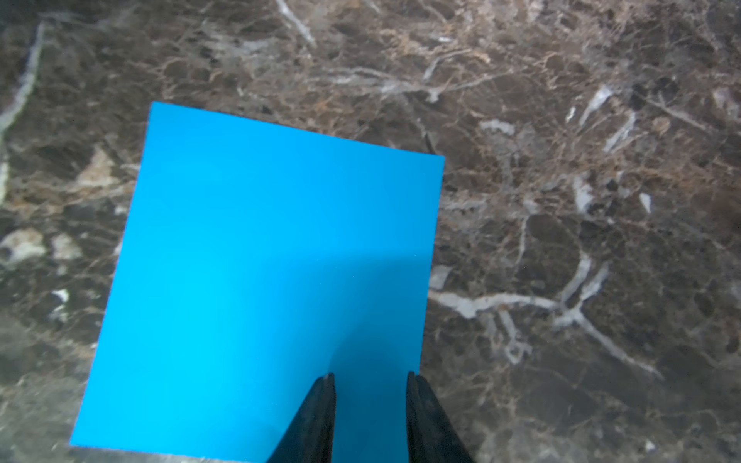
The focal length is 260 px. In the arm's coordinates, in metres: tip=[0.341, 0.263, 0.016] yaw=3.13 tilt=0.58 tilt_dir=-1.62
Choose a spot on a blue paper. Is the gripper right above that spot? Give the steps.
Blue paper: pixel (271, 280)
Going straight down, the gripper lands at: (368, 380)
Gap right in the image ≈ -0.038 m
Gap up in the image ≈ 0.036 m
Image right, in the arm's axes = (cos(yaw), sin(yaw)) = (cos(3.13), sin(3.13)) = (-1.000, 0.012)
Image up, in the arm's axes = (-sin(yaw), cos(yaw)) = (-0.012, -1.000)
Move = gap right × image right + gap up × image up = -0.038 × (-1.000, 0.012) + 0.036 × (-0.012, -1.000) = (0.038, -0.036) m
Target = tip + move = (0.341, 0.263) + (0.038, -0.036) = (0.379, 0.227) m
Distance to move = √(0.038² + (-0.036)²) = 0.052 m
Lined up (within 0.02 m)? 0.052 ≥ 0.02, so no
